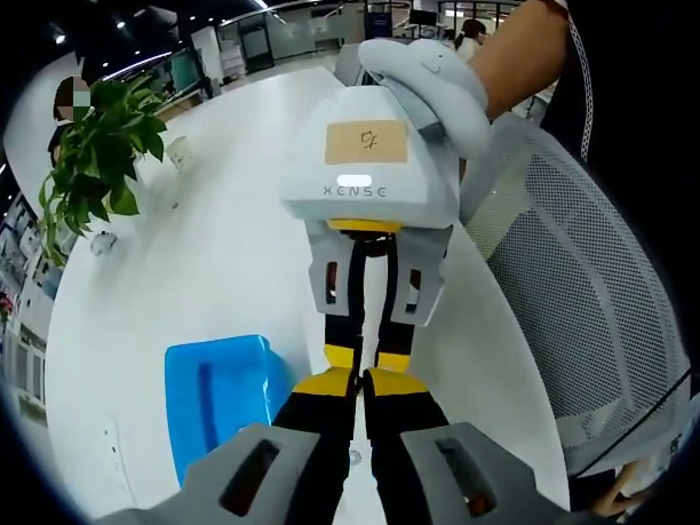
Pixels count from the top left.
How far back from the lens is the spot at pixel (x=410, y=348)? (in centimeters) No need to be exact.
Around 14 centimeters.
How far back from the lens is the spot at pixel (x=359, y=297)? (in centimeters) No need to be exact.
Around 16 centimeters.
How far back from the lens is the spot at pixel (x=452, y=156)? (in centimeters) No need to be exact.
Around 8 centimeters.
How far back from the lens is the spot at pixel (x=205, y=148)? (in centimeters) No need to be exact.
Around 55 centimeters.
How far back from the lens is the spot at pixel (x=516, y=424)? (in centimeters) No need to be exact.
Around 15 centimeters.
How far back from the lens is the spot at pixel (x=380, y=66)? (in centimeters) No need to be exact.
Around 6 centimeters.
